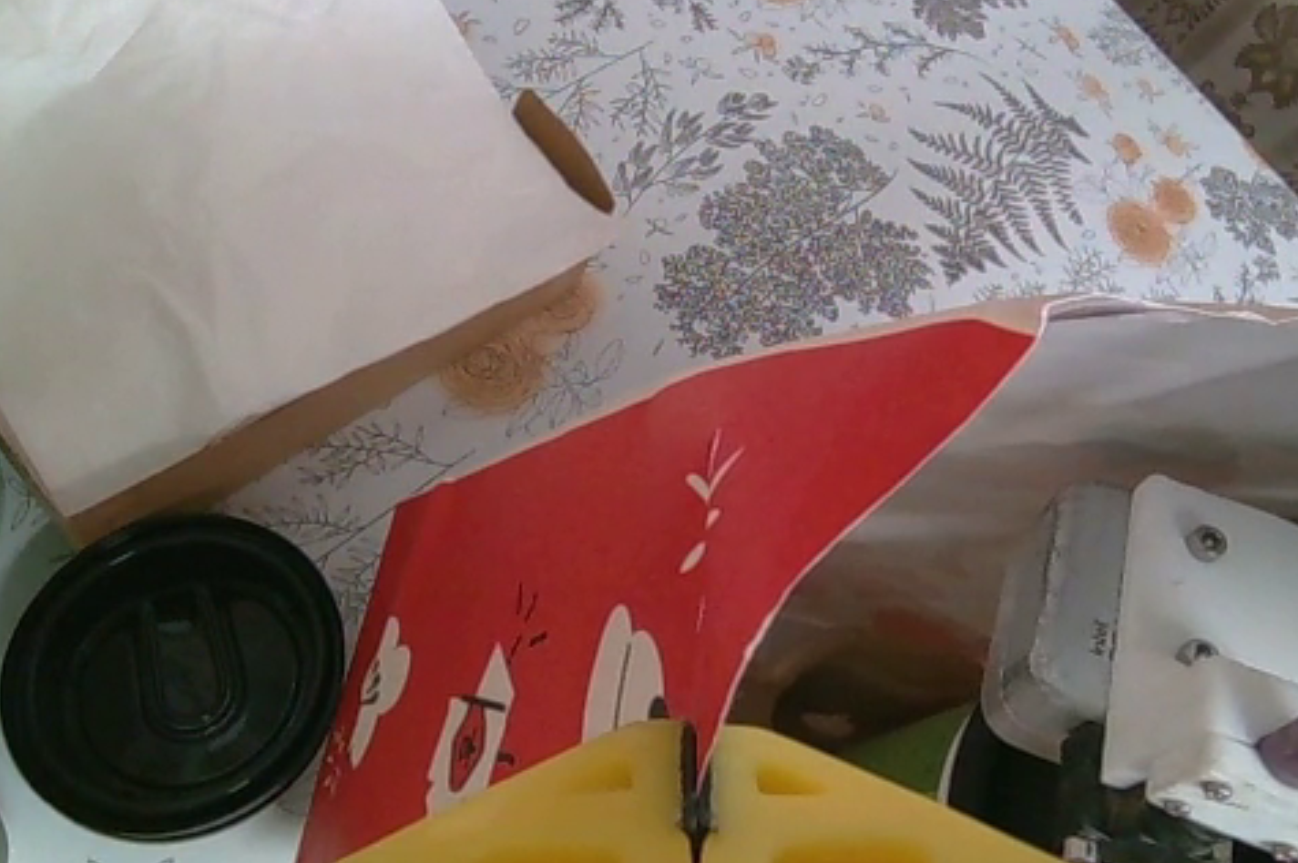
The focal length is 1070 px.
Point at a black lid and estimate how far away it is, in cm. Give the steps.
Location: (176, 662)
Endpoints: (172, 517), (172, 837)
Size in the image = 837 − 517 = 320 px
Physical size ≈ 9.0 cm
Distance = focal length × physical size ÷ size in the image = 1070 × 9.0 ÷ 320 = 30.1 cm
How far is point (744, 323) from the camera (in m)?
0.459
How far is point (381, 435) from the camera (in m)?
0.384
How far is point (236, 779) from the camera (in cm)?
30.1
